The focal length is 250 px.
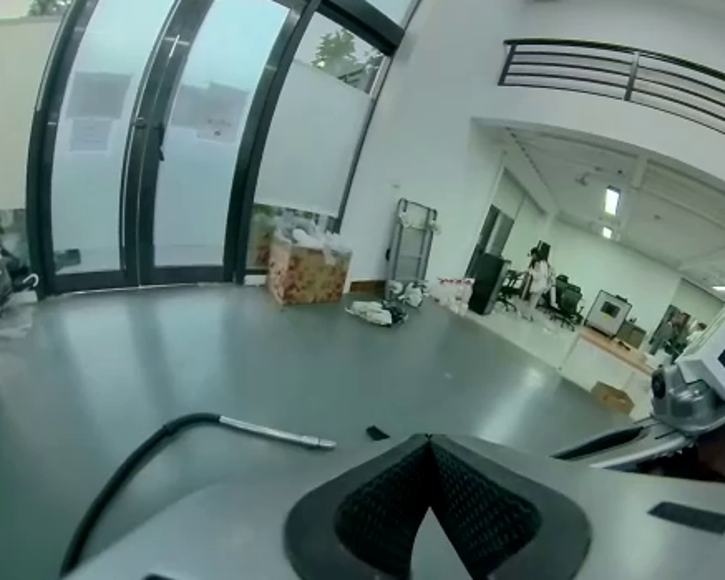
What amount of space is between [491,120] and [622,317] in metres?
2.694

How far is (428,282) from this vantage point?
128.39 inches

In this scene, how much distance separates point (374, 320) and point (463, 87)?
2.696 m

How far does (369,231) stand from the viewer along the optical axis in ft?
8.206

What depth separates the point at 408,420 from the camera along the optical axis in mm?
1128

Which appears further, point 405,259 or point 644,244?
point 644,244

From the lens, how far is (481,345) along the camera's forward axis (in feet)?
7.030

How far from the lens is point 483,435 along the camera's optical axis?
1.072m

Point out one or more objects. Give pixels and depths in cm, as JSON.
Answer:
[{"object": "wand", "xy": [274, 433], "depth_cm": 91.4}, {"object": "cardboard box", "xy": [306, 274], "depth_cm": 203.8}]

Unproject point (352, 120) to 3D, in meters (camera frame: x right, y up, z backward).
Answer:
(-0.148, 1.539, -2.115)

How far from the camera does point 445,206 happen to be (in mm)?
2962

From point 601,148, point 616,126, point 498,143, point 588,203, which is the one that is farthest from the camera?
point 588,203

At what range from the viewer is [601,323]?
194.3cm

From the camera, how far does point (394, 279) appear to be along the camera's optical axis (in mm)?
2677

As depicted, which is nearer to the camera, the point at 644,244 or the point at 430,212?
the point at 430,212

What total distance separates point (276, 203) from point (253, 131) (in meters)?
0.587

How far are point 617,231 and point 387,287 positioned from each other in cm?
530.4

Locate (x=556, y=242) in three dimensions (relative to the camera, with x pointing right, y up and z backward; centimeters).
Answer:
(502.3, 140.8, -534.4)
